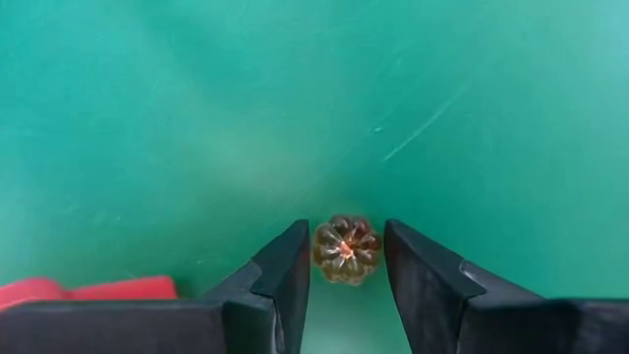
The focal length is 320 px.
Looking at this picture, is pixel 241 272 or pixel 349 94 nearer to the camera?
pixel 241 272

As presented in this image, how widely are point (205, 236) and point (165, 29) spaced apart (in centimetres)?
7.5

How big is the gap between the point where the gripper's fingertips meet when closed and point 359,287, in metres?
0.017

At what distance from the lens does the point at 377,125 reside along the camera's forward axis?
101 mm

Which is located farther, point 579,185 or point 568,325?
point 579,185

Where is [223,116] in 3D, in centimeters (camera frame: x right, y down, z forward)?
(-3.2, -2.2, 10.8)

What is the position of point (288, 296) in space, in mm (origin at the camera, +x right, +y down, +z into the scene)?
(-6, 25, 69)

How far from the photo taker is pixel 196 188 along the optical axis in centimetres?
10.9

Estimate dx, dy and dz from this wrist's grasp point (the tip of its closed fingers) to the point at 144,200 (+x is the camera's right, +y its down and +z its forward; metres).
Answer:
(-0.071, -0.012, 0.002)

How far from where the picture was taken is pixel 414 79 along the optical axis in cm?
10.0

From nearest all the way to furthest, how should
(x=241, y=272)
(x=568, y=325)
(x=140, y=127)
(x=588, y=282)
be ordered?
(x=568, y=325)
(x=241, y=272)
(x=588, y=282)
(x=140, y=127)

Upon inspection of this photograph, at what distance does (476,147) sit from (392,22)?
4.7 centimetres

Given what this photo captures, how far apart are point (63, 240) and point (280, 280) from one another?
0.099 m

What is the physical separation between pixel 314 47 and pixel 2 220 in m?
0.132

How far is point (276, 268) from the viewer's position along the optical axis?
7.1 centimetres

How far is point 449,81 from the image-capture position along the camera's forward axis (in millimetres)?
98

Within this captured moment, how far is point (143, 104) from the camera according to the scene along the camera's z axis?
0.112 meters

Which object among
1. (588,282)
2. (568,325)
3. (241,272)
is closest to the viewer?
(568,325)

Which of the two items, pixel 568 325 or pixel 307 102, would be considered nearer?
pixel 568 325

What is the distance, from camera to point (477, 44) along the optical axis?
0.097 m

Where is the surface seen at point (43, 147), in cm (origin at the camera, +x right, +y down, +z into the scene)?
(-10.2, -1.2, 11.7)

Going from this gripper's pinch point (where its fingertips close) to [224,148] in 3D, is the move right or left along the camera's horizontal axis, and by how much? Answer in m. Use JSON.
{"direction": "left", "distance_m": 0.042}

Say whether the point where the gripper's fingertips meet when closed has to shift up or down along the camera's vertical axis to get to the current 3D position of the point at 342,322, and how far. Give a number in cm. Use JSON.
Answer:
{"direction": "down", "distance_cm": 2.6}

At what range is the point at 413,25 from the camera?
10.0 centimetres

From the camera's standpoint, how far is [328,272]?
0.332ft

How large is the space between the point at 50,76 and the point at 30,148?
0.028 metres
